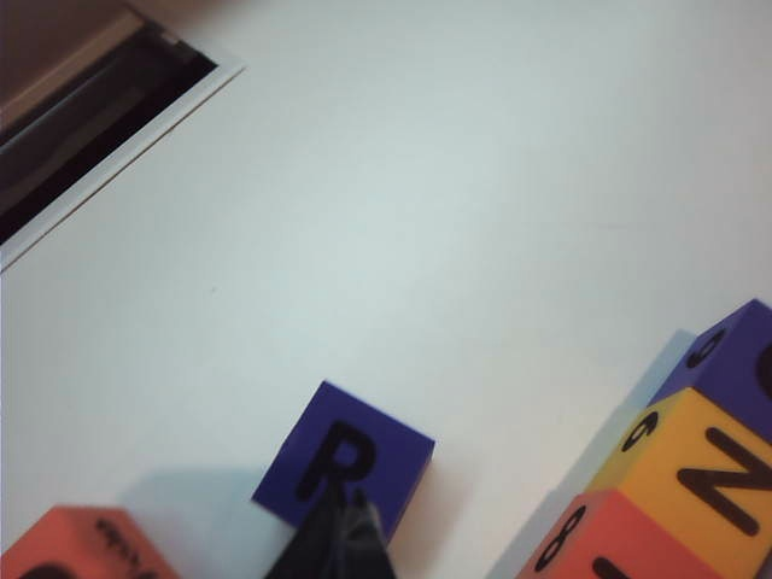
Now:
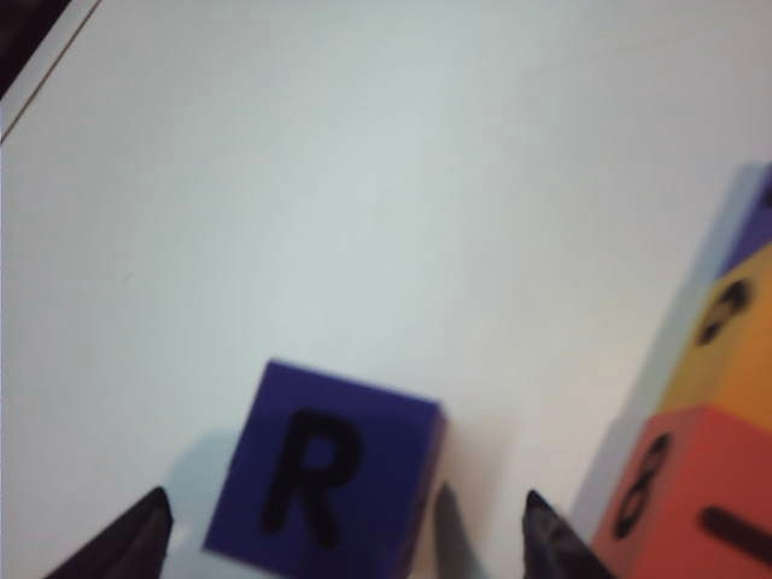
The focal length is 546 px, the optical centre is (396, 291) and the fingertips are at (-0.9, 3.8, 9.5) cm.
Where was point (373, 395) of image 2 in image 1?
[392, 424]
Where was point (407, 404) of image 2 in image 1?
[413, 436]
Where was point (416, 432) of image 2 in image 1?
[416, 458]
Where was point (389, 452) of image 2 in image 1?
[394, 466]
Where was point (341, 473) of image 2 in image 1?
[358, 472]
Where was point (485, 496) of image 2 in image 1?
[445, 523]
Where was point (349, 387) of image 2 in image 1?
[376, 414]
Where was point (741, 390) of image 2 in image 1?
[636, 484]
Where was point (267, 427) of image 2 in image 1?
[313, 427]
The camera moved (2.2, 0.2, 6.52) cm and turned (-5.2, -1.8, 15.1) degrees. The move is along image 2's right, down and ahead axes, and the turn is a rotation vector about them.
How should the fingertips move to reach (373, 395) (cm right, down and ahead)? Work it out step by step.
Same point in image 1: (392, 424)
Lens distortion: small
Without the rotation = (392, 424) rotated by (5.2, 1.8, -15.1) degrees = (437, 367)
Shift in x = 437 − 373 = 64 px
Pixels from centre = 437 − 396 = 41 px
Depth = (focal length × move right − pixels from centre × move ahead) ÷ shift = (546 × 2.2 − 41 × 6.52) ÷ 64 = (1201.2 − 267.32) ÷ 64 = 933.88 ÷ 64 = 14.6 cm
Right of the camera = (x − centre x) × depth ÷ focal length = (373 − 396) × 14.6 ÷ 546 = -0.6 cm
Down from the camera = (y − centre y) × depth ÷ focal length = (395 − 291) × 14.6 ÷ 546 = 2.8 cm
From the fingertips = (right, down, depth) − fingertips = (-0.6, 2.8, 14.6) − (-0.9, 3.8, 9.5) = (0.3, -1.0, 5.1) cm
Between the fingers? no
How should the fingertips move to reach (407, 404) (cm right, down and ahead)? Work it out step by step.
Same point in image 1: (413, 436)
Lens distortion: small
Without the rotation = (413, 436) rotated by (5.2, 1.8, -15.1) degrees = (460, 373)
Shift in x = 460 − 407 = 53 px
Pixels from centre = 460 − 396 = 64 px
Depth = (focal length × move right − pixels from centre × move ahead) ÷ shift = (546 × 2.2 − 64 × 6.52) ÷ 53 = (1201.2 − 417.28) ÷ 53 = 783.92 ÷ 53 = 14.8 cm
Right of the camera = (x − centre x) × depth ÷ focal length = (407 − 396) × 14.8 ÷ 546 = 0.3 cm
Down from the camera = (y − centre y) × depth ÷ focal length = (404 − 291) × 14.8 ÷ 546 = 3.1 cm
From the fingertips = (right, down, depth) − fingertips = (0.3, 3.1, 14.8) − (-0.9, 3.8, 9.5) = (1.2, -0.7, 5.3) cm
Between the fingers? no
